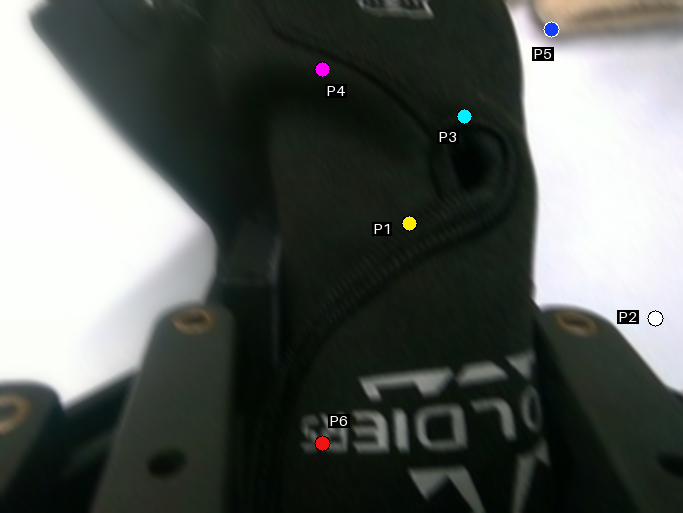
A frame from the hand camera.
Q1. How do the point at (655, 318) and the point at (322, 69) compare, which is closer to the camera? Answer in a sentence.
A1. Weighing the point at (655, 318) against the point at (322, 69) for camera distance, the nearer is the point at (322, 69).

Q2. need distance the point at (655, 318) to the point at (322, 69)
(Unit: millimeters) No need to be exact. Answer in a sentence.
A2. The real-world distance between the point at (655, 318) and the point at (322, 69) is approximately 175 millimeters.

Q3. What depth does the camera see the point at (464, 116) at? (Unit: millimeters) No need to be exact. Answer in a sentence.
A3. In this image, the depth of the point at (464, 116) is roughly 81 millimeters.

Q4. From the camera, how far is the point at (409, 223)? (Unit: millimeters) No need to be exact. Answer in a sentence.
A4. From the lens, the point at (409, 223) is about 77 millimeters away.

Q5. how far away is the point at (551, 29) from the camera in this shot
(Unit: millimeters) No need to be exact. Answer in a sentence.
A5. The point at (551, 29) sits 240 millimeters from the camera.

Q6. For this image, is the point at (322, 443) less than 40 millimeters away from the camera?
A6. No

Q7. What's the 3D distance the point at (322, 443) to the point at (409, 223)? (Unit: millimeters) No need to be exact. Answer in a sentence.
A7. The 3D distance between the point at (322, 443) and the point at (409, 223) comes to 36 millimeters.

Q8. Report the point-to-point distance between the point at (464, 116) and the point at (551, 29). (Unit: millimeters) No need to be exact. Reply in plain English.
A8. Straight-line distance, the point at (464, 116) to the point at (551, 29): 200 millimeters.

